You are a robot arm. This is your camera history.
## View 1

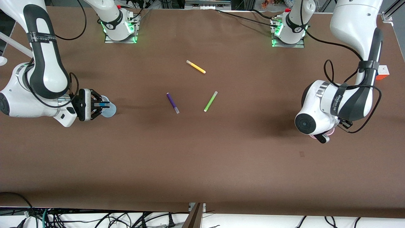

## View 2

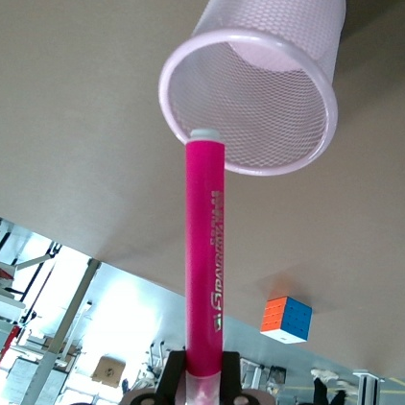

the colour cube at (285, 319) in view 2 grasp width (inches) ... 3
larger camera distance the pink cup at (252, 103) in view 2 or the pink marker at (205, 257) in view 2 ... pink cup
